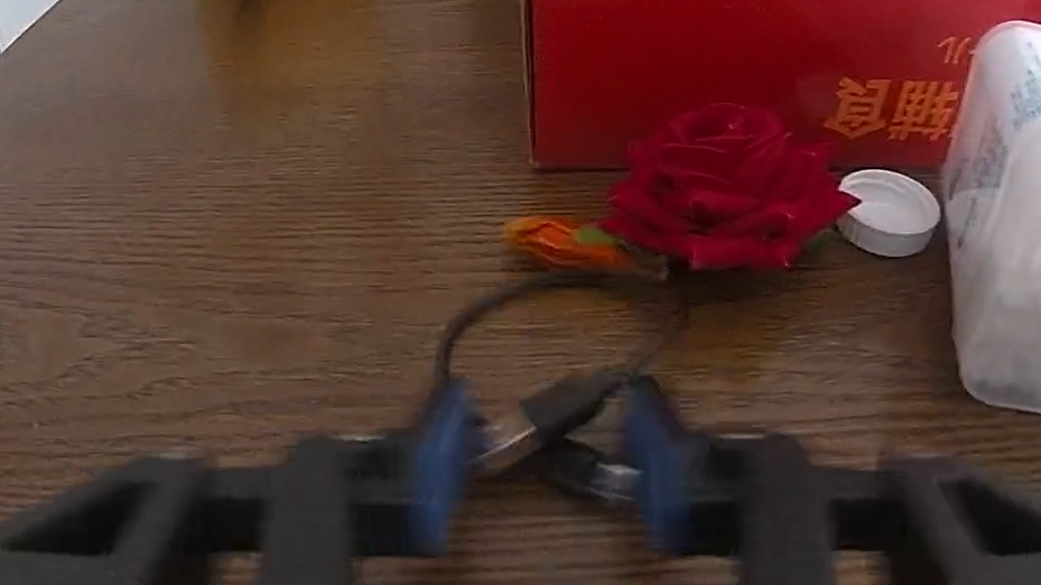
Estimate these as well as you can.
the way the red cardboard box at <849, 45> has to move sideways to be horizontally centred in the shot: left.
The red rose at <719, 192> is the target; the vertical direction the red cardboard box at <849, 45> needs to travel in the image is down.
